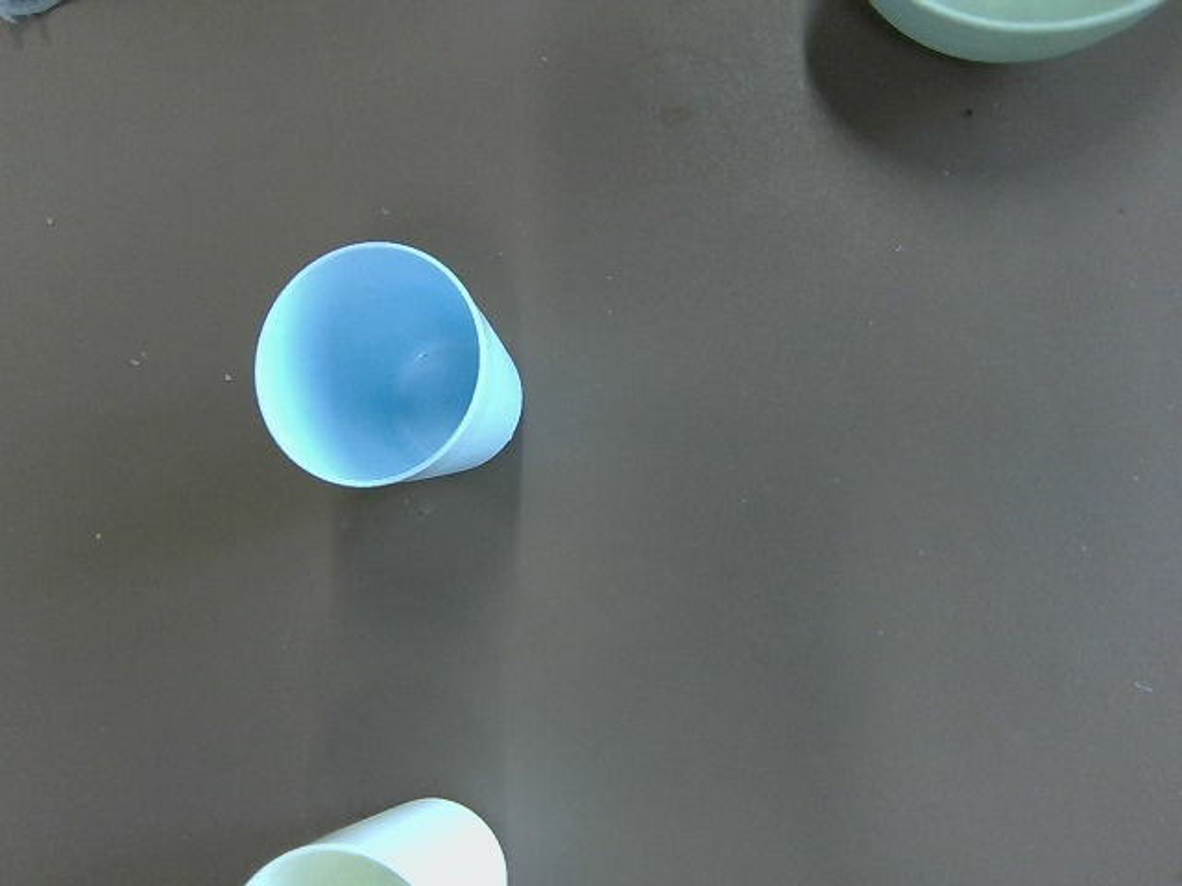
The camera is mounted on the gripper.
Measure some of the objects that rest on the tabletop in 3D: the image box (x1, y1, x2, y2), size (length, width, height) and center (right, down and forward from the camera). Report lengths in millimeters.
- blue plastic cup: [255, 242, 523, 487], [74, 74, 82], [-61, -21, 305] mm

